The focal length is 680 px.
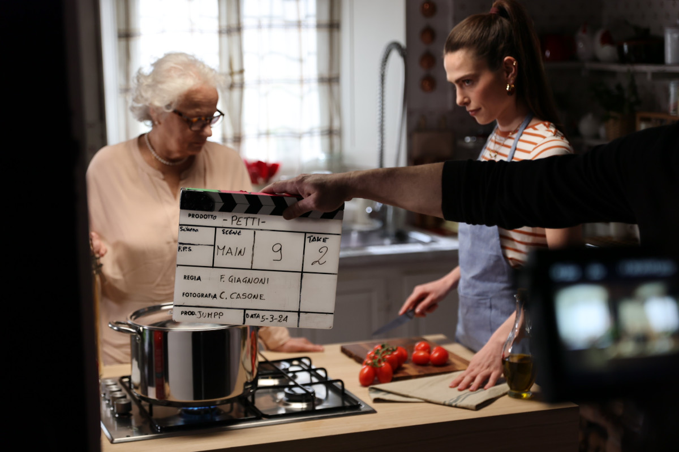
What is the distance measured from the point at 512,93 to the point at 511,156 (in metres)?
0.15

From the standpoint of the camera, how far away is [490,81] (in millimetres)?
1642

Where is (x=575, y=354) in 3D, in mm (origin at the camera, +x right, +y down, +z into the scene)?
(191, 105, 556)

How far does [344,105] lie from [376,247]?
1034 millimetres

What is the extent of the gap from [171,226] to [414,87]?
1999mm

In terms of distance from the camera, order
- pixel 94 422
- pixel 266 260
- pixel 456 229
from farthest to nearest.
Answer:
pixel 456 229 → pixel 266 260 → pixel 94 422

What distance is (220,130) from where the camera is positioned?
364cm

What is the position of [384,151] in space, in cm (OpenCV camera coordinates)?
(25, -42, 381)

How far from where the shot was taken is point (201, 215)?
3.93 feet

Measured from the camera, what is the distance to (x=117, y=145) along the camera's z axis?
2.13 m

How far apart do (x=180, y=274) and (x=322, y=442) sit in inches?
15.8

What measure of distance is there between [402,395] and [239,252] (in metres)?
0.49

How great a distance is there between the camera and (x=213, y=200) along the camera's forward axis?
1.20 metres

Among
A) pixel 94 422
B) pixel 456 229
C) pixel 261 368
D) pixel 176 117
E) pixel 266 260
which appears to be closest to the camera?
pixel 94 422

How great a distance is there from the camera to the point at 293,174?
3787mm

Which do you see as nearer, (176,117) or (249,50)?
(176,117)

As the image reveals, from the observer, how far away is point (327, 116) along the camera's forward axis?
383 centimetres

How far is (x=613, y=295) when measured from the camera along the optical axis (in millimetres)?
560

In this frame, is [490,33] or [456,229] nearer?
[490,33]

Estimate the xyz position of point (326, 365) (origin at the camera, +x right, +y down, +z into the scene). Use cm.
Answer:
(-3, 34, 169)

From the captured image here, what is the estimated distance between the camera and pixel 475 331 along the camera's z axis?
5.97 feet

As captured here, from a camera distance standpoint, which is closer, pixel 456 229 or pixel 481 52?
pixel 481 52

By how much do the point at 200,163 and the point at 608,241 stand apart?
1.88 m
